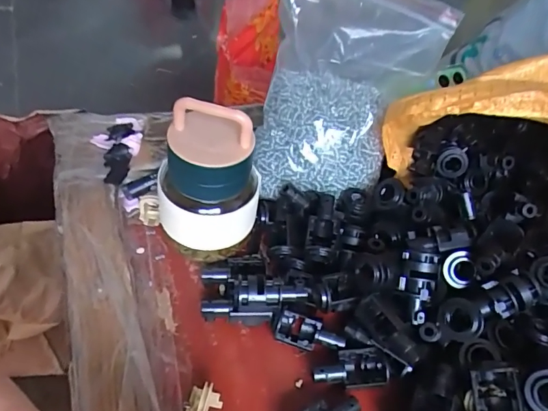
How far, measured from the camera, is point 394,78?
1.221ft

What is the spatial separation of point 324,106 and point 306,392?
0.217 m

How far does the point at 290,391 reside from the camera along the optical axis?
300mm

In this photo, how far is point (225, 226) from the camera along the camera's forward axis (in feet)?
1.052

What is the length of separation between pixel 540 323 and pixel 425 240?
0.093 meters

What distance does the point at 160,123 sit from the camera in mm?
432

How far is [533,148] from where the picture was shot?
0.419 meters

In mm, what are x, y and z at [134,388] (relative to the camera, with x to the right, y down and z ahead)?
(-88, 116, 275)

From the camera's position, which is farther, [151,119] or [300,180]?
[151,119]

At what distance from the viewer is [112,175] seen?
38.7 centimetres

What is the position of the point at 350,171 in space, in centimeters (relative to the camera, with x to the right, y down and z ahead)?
(6.5, -2.9, 36.2)

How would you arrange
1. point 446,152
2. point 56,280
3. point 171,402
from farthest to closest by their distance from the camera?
point 56,280 → point 446,152 → point 171,402

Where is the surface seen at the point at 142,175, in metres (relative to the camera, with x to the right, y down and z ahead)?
(-0.119, -0.028, 0.391)

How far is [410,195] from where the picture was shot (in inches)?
13.47

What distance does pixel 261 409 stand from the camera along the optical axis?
291 mm

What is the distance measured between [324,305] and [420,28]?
0.258 meters

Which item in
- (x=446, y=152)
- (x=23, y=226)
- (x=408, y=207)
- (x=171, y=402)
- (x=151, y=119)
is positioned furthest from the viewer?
(x=23, y=226)

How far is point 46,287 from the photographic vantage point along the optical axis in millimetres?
677

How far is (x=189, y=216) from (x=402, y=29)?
0.248 meters

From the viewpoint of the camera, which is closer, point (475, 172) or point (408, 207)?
point (408, 207)

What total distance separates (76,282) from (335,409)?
0.204 m

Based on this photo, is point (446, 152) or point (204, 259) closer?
point (204, 259)

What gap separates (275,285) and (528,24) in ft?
2.771
